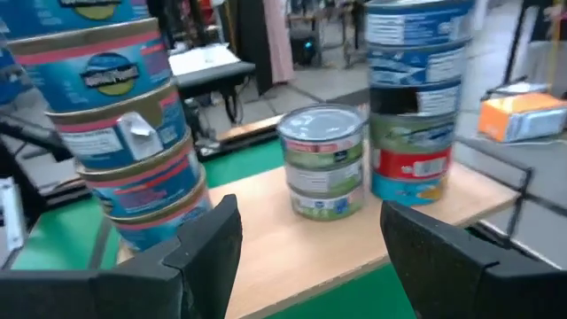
(1) Is the stacks at pixel (325, 161)'s width bigger than 1 inch? True or false?
Solution: True.
(2) which of the orange box at pixel (524, 115) and the stacks at pixel (325, 161) does the camera see from farther away
Solution: The orange box.
(3) If you stretched a string from the stacks at pixel (325, 161) straight to the orange box at pixel (524, 115), how long would it be, in inches?
Solution: 98.1 inches.
(4) I need the length of the stacks at pixel (325, 161). [inches]
Solution: 4.8 inches.
